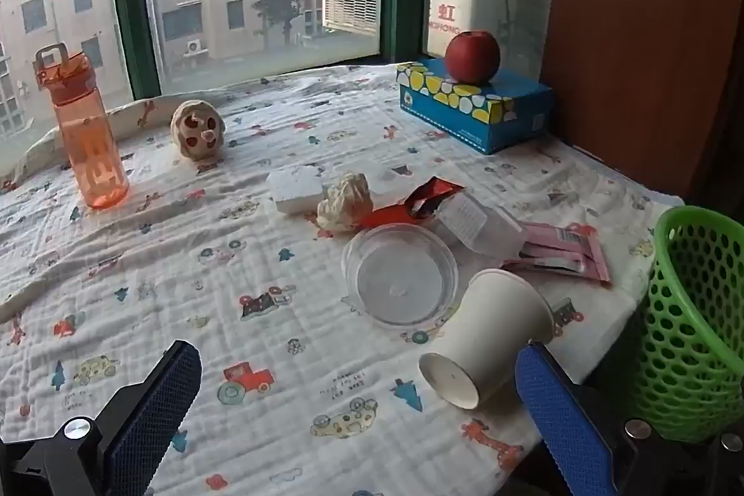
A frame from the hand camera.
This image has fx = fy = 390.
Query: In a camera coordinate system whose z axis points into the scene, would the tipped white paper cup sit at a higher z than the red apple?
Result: No
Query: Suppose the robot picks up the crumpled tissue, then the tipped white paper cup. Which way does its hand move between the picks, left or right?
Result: Right
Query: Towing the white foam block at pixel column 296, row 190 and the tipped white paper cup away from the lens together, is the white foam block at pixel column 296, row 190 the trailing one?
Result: No
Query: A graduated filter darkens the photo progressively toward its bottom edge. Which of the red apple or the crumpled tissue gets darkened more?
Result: The crumpled tissue
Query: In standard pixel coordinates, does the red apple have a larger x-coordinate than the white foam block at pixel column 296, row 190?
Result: Yes
